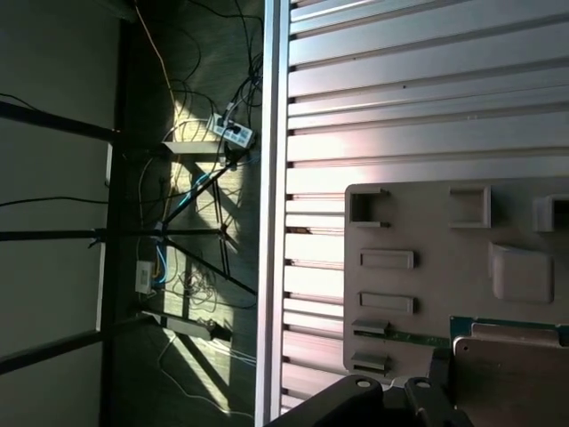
the spot at pixel (311,93) camera range	14.9 inches
depth reading for the flat tan-grey plate at (512,373)	5.4 inches
the spot at pixel (529,52) z distance from camera	13.0 inches
